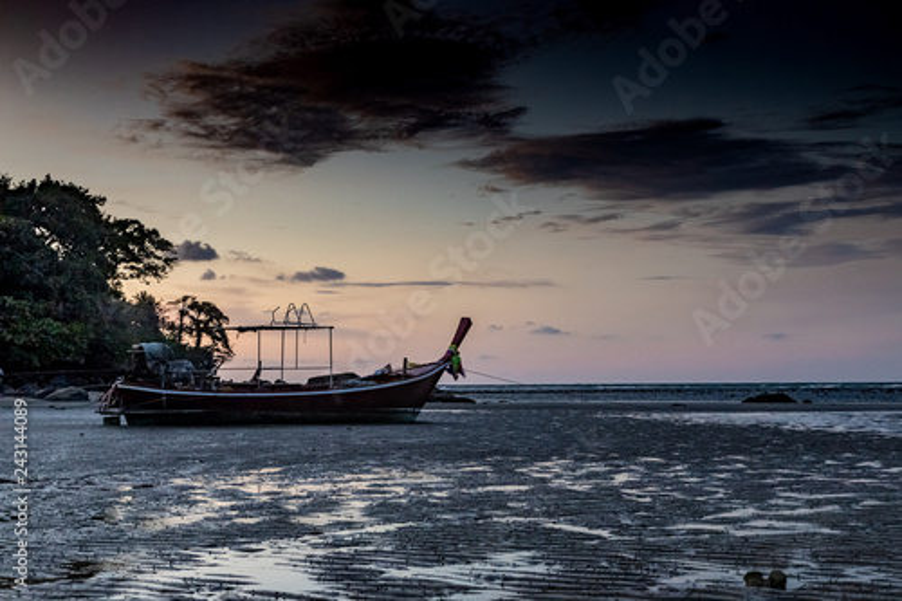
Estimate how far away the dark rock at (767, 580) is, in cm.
768.8
